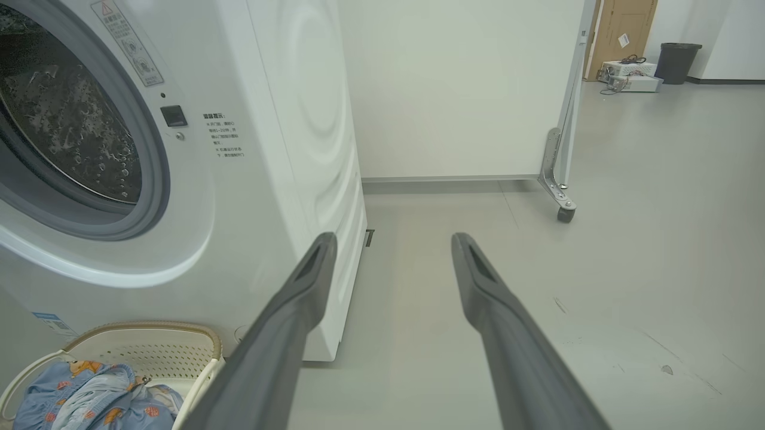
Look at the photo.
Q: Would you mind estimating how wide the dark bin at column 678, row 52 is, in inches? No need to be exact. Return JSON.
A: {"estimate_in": 8}
